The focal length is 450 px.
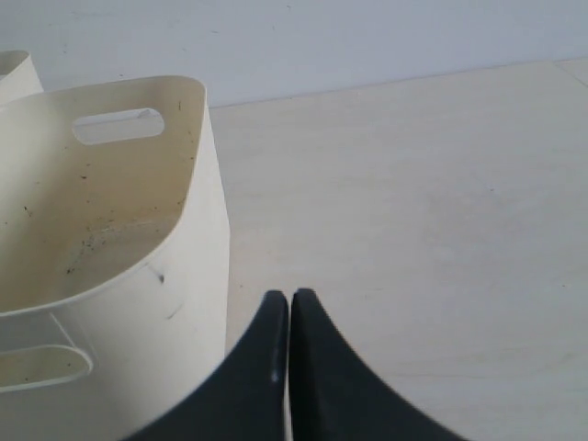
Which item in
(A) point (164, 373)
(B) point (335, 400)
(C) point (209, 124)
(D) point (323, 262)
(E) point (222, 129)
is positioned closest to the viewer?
(B) point (335, 400)

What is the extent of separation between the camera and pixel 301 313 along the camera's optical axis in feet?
0.329

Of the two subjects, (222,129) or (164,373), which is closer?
(164,373)

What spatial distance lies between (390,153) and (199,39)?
304 millimetres

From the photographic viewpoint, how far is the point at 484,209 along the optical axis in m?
0.407

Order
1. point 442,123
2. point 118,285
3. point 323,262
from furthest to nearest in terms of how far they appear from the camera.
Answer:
point 442,123, point 323,262, point 118,285

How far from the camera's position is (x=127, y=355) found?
7.54 inches

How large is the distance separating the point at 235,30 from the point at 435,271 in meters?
0.421

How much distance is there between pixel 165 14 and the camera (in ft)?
1.933

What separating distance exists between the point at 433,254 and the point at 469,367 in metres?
0.103

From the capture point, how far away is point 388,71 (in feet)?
2.123

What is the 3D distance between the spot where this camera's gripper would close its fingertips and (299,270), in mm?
256

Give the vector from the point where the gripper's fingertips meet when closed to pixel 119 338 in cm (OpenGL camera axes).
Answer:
(-6.9, -2.4, -6.4)

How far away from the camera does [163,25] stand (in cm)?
59.7

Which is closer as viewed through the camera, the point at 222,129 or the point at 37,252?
the point at 37,252

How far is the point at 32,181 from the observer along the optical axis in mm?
385

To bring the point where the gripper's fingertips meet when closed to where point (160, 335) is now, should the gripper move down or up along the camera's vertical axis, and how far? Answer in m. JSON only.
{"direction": "down", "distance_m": 0.027}

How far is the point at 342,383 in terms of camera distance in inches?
2.92

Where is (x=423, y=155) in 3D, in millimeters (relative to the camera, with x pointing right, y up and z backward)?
(142, 49, -491)

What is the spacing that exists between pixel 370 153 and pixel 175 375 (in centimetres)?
35.2

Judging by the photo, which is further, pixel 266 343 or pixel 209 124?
pixel 209 124

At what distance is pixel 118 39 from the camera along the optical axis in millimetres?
607

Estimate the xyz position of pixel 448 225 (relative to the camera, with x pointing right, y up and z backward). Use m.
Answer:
(0.136, -0.021, -0.395)

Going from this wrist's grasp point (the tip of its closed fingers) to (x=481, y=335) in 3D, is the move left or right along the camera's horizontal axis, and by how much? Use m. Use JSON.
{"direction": "right", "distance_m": 0.127}

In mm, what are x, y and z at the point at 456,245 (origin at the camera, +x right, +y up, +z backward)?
(135, -37, -375)

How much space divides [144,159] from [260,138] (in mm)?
194

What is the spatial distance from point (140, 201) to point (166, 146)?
0.067 m
